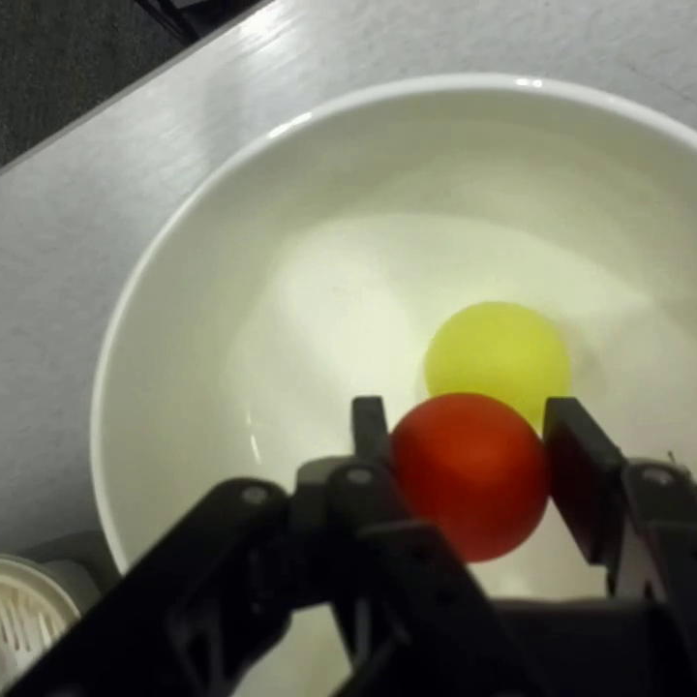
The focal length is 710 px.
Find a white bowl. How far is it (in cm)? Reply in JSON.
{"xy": [458, 190], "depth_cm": 19.4}
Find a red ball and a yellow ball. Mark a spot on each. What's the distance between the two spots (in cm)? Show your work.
Red ball: at (467, 446), depth ~ 15.3 cm
Yellow ball: at (497, 354), depth ~ 18.7 cm
Gap in the image plane ~ 2.4 cm
Depth gap = 18.7 - 15.3 = 3.4 cm
Distance = sqrt(gap in the image plane**2 + depth gap**2) = sqrt(2.4**2 + 3.4**2) = 4.2 cm
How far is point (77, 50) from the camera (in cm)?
106.9
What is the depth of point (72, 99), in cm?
109.1
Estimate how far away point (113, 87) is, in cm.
107.5
